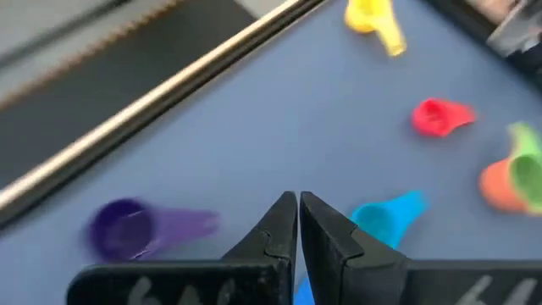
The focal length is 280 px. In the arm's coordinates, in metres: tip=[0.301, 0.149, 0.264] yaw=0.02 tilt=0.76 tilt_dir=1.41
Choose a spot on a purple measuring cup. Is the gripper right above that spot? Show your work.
Purple measuring cup: at (136, 229)
Going straight down, the gripper lands at: (247, 250)
Offset right in the picture ≈ -0.135 m
Offset up in the picture ≈ 0.020 m
Picture right, in the arm's axes = (cos(yaw), sin(yaw)) = (cos(0.02), sin(0.02)) = (1.000, 0.020)
Picture up, in the arm's axes = (-sin(yaw), cos(yaw)) = (-0.020, 1.000)
Move = offset right * picture right + offset up * picture up = -0.135 * (1.000, 0.020) + 0.020 * (-0.020, 1.000) = (-0.135, 0.017) m
Target = tip + move = (0.301, 0.149) + (-0.135, 0.017) = (0.166, 0.166) m
Length of the move = sqrt((-0.135)^2 + 0.017^2) = 0.136 m
Lined up (within 0.02 m)? 0.136 >= 0.02, so no
